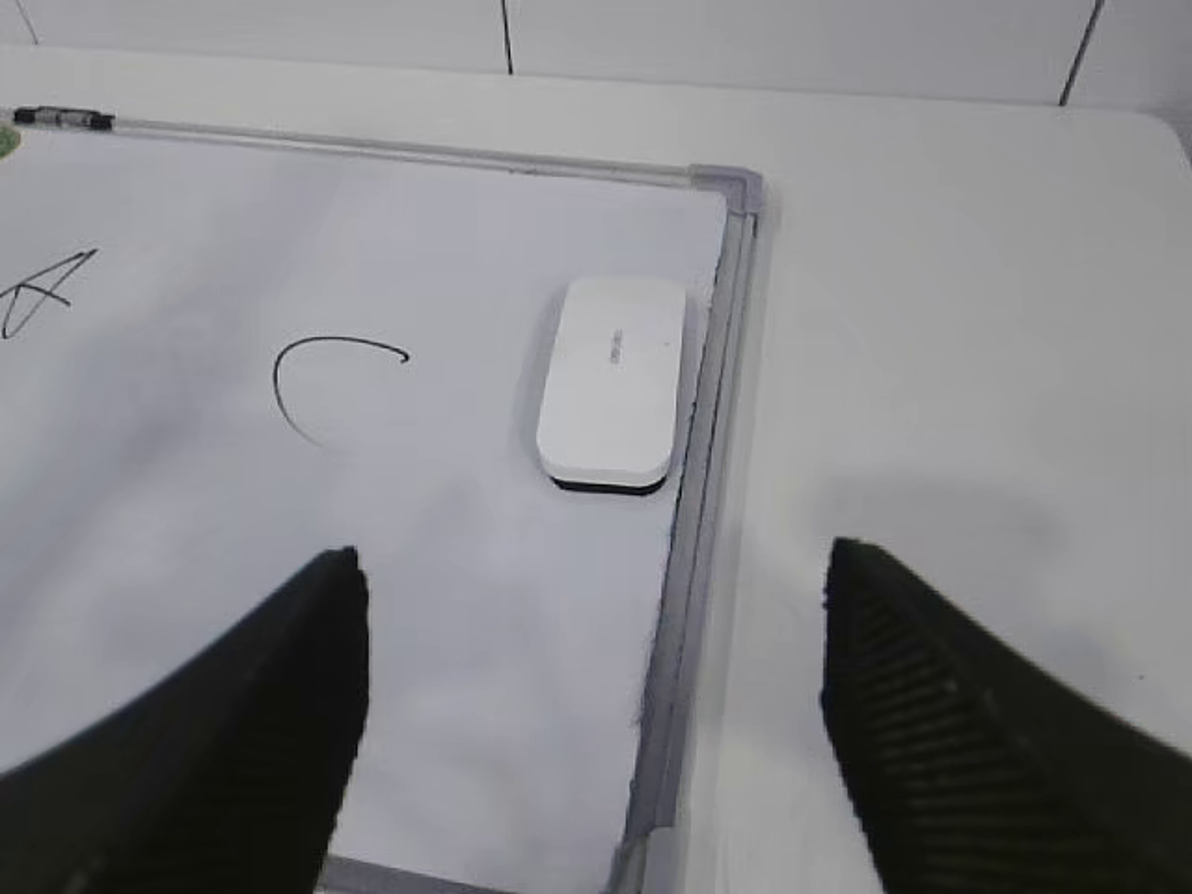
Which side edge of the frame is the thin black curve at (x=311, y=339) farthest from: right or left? right
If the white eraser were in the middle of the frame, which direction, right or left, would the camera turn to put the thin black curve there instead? left
